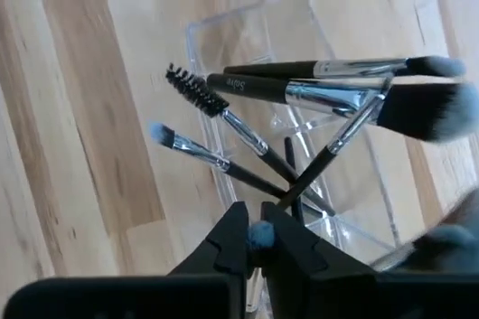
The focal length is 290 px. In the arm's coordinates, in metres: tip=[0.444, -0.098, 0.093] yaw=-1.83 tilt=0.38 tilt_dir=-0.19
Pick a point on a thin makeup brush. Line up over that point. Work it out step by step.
Thin makeup brush: pixel (433, 66)
Spot straight below the gripper: (247, 192)
Gap right in the image: about 0.052 m
Gap up in the image: about 0.048 m
Image right, in the arm's axes = (cos(yaw), sin(yaw)) = (cos(-1.83), sin(-1.83)) = (-0.256, -0.967)
Image up, in the arm's axes = (-sin(yaw), cos(yaw)) = (0.967, -0.256)
Move = gap right * image right + gap up * image up = 0.052 * (-0.256, -0.967) + 0.048 * (0.967, -0.256) = (0.033, -0.063) m
Target = tip + move = (0.444, -0.098) + (0.033, -0.063) = (0.477, -0.161) m
Length of the move = sqrt(0.033^2 + (-0.063)^2) = 0.071 m
Lined up already (within 0.02 m)? 0.071 >= 0.02, so no
